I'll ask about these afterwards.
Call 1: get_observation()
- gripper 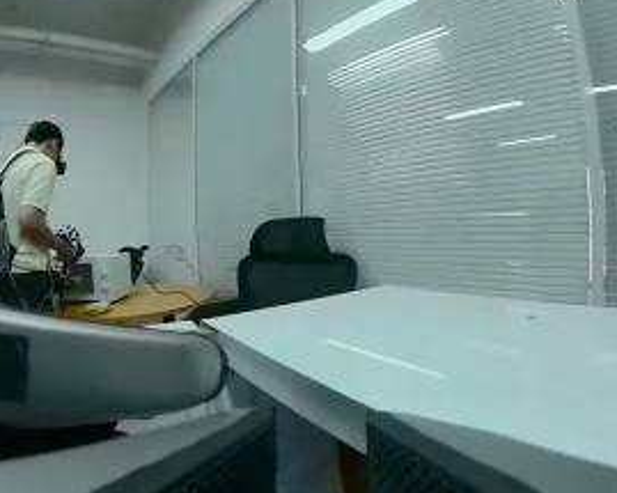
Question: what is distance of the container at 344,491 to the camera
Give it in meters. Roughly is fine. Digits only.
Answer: 0.28

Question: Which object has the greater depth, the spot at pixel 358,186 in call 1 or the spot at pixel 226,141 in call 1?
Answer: spot at pixel 226,141 in call 1

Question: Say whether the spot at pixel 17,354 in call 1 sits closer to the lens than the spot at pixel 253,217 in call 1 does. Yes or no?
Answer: yes

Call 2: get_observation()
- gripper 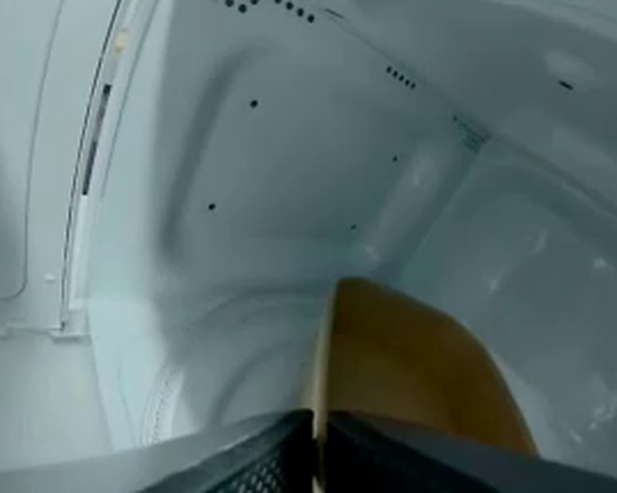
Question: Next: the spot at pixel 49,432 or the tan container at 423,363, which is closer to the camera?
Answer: spot at pixel 49,432

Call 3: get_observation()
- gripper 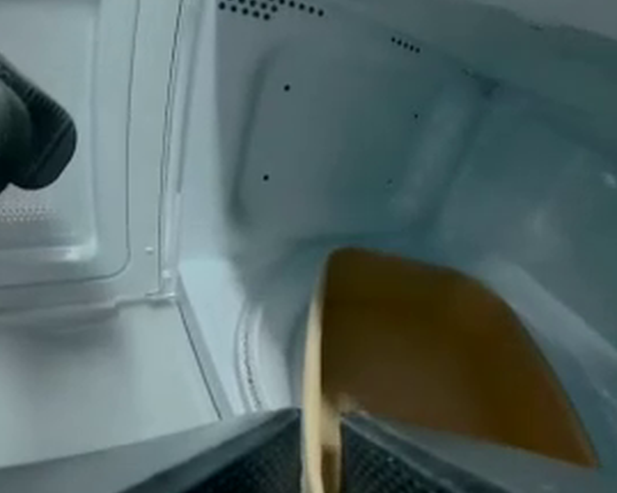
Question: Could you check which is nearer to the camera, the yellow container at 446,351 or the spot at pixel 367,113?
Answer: yellow container at 446,351

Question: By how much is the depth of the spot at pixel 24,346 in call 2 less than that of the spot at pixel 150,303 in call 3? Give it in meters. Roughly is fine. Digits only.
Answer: 0.08

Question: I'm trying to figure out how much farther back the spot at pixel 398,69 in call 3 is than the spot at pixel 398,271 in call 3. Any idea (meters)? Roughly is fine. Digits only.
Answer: 0.04

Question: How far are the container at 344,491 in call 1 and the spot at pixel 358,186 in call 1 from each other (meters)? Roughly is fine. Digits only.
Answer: 1.04

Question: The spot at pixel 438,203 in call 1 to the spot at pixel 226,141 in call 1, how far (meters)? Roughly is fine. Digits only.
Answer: 1.33

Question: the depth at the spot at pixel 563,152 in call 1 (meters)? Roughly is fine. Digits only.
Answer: 0.72

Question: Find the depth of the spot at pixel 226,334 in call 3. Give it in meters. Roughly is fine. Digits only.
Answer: 0.19

